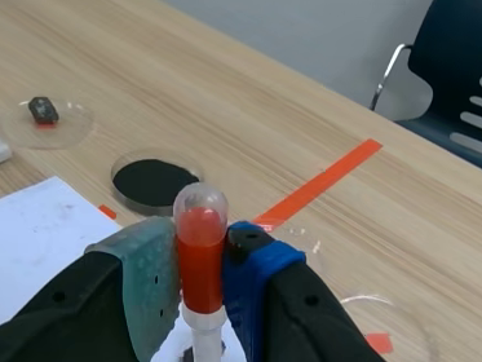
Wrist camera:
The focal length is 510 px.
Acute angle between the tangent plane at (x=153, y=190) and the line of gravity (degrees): 87 deg
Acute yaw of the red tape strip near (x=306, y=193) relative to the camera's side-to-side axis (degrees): 50 deg
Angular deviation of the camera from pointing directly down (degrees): 52 deg
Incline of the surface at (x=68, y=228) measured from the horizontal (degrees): 1 deg
